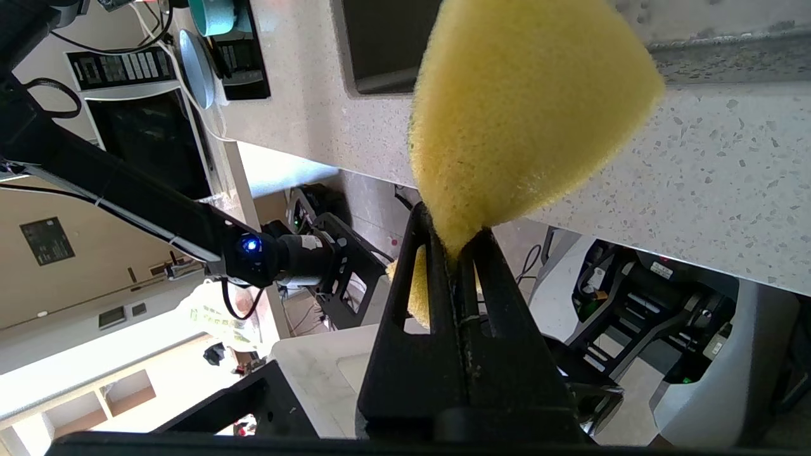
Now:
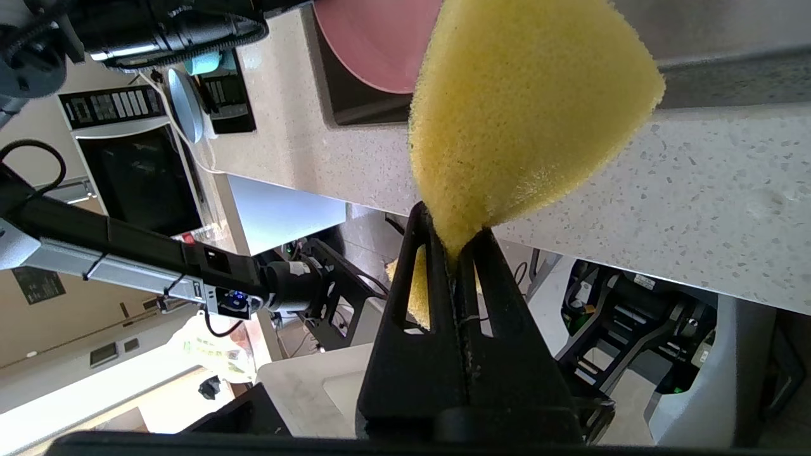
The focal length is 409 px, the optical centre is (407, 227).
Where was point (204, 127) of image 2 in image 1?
[215, 93]
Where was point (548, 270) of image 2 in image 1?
[562, 252]
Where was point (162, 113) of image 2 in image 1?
[172, 76]
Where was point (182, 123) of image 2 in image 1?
[193, 88]
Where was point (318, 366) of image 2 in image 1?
[332, 345]
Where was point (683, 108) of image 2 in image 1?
[768, 83]
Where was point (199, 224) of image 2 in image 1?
[208, 193]
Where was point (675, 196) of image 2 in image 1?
[746, 183]
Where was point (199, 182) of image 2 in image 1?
[209, 150]
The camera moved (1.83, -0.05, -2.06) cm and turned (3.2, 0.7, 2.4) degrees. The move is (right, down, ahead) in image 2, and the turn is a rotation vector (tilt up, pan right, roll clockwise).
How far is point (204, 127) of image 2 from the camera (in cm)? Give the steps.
Same point in image 1: (215, 93)
Lens distortion: small
Corrected for the turn = (215, 93) rotated by (-3.2, -0.7, -2.4) degrees = (207, 125)
Disparity in x = 207 - 204 = 3 px, too small to triangulate
Estimated depth ≈ 108.4 cm
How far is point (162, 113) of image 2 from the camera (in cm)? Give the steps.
Same point in image 1: (172, 76)
Lens distortion: small
Corrected for the turn = (172, 76) rotated by (-3.2, -0.7, -2.4) degrees = (164, 110)
Disparity in y = 110 - 113 = -3 px, too small to triangulate
Estimated depth ≈ 126.6 cm
